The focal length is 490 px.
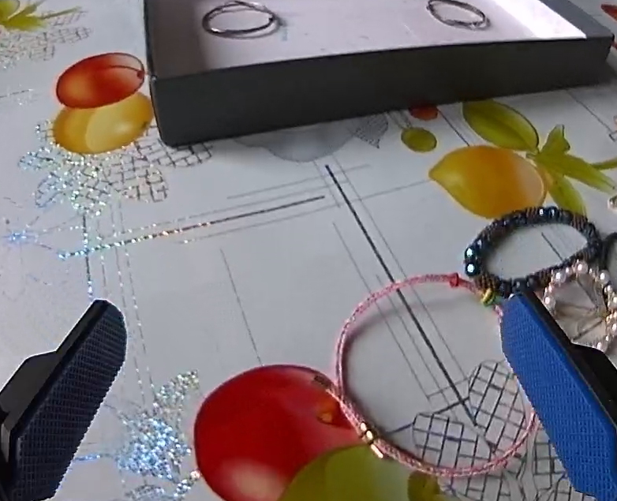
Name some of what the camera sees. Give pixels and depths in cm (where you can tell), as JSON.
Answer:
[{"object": "dark bead bracelet", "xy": [532, 252]}, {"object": "pink cord bracelet", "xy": [379, 429]}, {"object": "dark shallow box", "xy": [379, 90], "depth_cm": 23.5}]

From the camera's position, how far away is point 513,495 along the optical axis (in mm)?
136

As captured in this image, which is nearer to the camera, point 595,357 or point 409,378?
point 595,357

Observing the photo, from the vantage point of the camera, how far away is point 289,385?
160mm

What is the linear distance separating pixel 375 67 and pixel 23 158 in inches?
7.27

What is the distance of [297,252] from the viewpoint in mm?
193

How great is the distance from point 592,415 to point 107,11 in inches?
14.83

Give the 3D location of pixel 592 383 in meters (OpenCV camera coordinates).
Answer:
(0.051, 0.026, 0.075)

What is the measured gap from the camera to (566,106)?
271mm

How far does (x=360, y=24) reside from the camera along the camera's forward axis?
30.5 cm

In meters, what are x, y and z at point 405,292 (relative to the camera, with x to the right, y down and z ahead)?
(0.037, 0.017, 0.184)

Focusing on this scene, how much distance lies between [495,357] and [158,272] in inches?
5.16

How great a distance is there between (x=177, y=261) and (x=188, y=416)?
0.207 ft

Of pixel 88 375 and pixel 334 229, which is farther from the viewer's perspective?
pixel 334 229

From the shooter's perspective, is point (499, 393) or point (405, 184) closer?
point (499, 393)

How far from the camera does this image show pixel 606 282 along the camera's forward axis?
17.4cm

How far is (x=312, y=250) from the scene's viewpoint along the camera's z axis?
7.65 inches

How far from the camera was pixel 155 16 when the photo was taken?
0.975 feet
